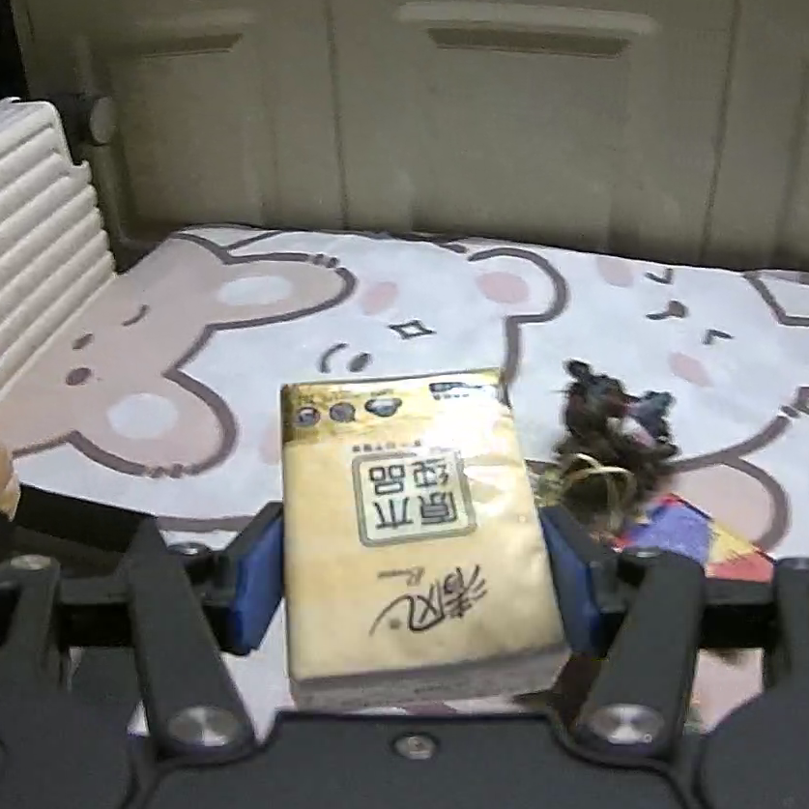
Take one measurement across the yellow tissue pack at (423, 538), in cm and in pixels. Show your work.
Real size ≈ 4.5 cm
Endpoints: (284, 548), (540, 530)
Apparent size = √((540 - 284)² + (548 - 530)²) = 257 px
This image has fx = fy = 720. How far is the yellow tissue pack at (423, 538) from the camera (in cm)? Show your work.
Distance from the camera = focal length · real size / apparent size = 720 · 4.5 / 257 = 12.6 cm
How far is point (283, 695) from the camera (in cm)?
31.4
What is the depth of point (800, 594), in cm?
7.6
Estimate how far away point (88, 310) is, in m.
0.63
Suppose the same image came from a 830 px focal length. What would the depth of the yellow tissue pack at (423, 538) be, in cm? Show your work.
Distance from the camera = focal length · real size / apparent size = 830 · 4.5 / 257 = 14.5 cm
